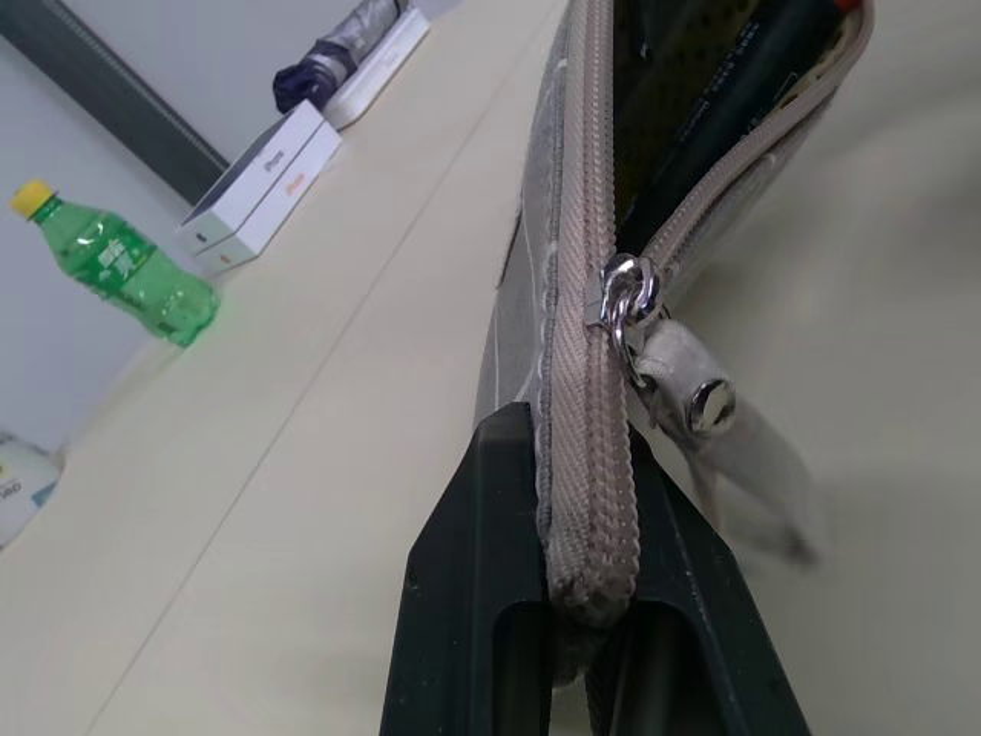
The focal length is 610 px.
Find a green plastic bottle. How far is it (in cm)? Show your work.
Pixel: (97, 246)
Edge pixels: (90, 290), (133, 229)
Span in the image = sqrt((133 - 90)^2 + (290 - 229)^2) = 75 px
Real span ≈ 5.7 cm
Depth = focal length * real span / span in the image = 610 * 5.7 / 75 = 46.4 cm
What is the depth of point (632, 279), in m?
0.072
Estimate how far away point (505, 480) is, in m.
0.069
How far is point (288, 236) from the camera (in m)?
0.529
